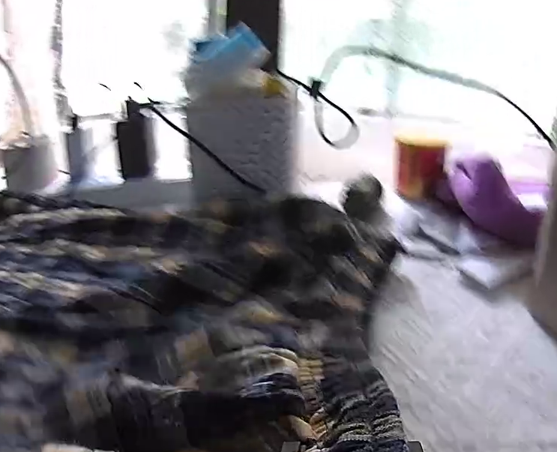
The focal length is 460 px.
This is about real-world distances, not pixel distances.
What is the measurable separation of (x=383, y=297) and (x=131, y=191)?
0.28m

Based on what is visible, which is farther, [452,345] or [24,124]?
[24,124]

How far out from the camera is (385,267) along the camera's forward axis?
1.021ft

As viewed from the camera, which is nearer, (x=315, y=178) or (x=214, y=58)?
(x=214, y=58)

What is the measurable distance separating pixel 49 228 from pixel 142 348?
210 mm

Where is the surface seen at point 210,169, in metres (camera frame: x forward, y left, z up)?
(0.391, 0.058, 0.049)

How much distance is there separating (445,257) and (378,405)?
9.62 inches

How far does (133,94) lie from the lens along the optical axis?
0.46 m

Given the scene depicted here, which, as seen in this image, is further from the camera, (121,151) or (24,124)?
(24,124)

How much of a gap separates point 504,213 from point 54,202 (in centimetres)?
42.5

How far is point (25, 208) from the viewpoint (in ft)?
1.50

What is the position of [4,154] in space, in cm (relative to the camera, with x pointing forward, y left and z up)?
(51.2, 34.5, 11.0)

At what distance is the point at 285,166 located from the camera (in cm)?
39.1

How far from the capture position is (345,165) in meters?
0.52

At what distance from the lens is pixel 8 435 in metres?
0.18

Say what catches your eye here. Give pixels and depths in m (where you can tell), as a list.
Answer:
- bunched elastic waistband (354, 441)
- pants (53, 351): 0.254 m

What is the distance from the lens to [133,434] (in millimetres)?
172

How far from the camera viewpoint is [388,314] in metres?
0.28
